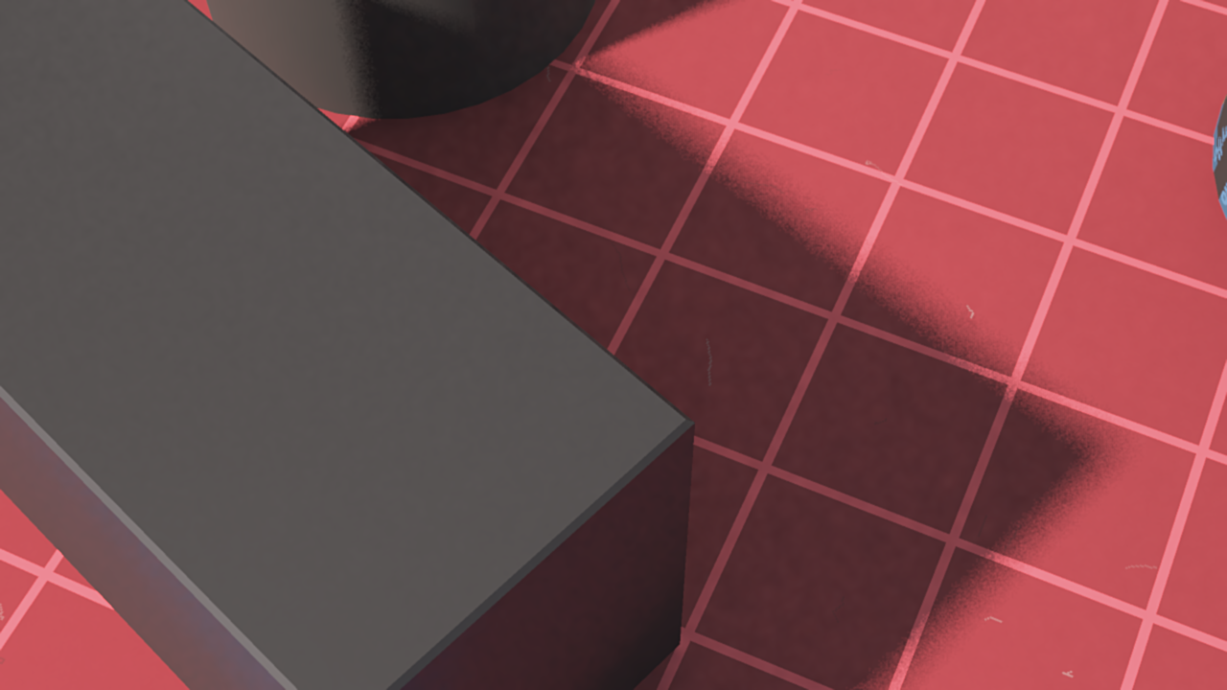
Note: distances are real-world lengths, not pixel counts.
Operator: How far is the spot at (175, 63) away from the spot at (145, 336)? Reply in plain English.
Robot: About 4.4 cm apart.
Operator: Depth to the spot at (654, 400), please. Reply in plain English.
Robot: Looks like 22.2 cm.
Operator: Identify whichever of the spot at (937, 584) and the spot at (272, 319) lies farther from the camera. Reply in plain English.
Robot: The spot at (937, 584), it's more distant.
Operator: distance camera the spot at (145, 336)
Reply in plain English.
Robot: Maybe 22.7 cm.
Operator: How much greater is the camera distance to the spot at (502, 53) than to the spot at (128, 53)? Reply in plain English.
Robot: by 7.6 cm
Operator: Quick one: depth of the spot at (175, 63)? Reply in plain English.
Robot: About 25.1 cm from the camera.
